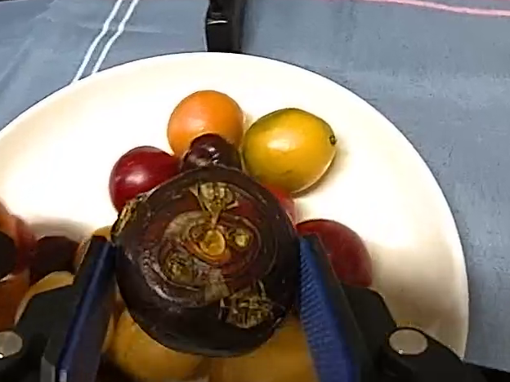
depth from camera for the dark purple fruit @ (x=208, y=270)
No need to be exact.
I'd say 10 cm.
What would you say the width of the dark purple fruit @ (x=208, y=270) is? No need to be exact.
Maybe 4 cm.
